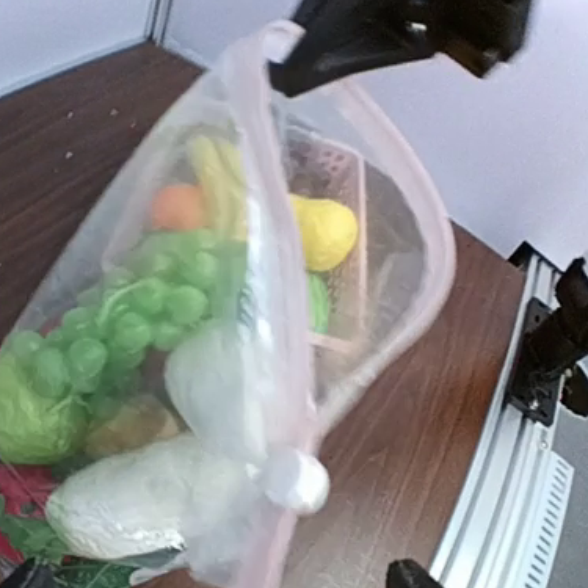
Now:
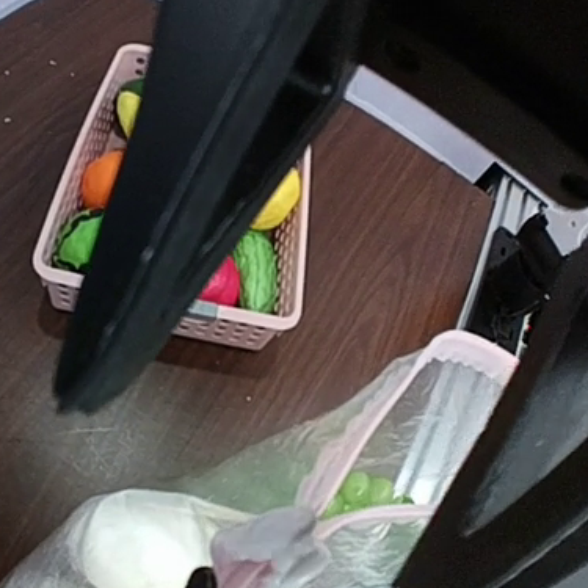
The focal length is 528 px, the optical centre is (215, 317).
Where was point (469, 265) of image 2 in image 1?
[506, 331]
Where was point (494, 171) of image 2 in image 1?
[524, 250]
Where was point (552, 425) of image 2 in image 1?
moved
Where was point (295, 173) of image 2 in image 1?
[352, 213]
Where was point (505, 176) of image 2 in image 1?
[534, 254]
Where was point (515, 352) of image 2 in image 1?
[554, 410]
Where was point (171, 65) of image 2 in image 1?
moved
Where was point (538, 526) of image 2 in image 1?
on the gripper
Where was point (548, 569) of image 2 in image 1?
on the gripper
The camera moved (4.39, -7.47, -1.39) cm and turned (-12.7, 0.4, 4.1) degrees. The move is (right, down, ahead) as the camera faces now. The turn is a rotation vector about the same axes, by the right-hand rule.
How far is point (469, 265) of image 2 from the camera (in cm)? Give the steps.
In image 1: (506, 331)
Lens distortion: too large to triangulate
Depth ≈ 57.9 cm
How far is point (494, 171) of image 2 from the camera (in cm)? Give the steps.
In image 1: (524, 250)
Lens distortion: too large to triangulate
Depth ≈ 67.8 cm
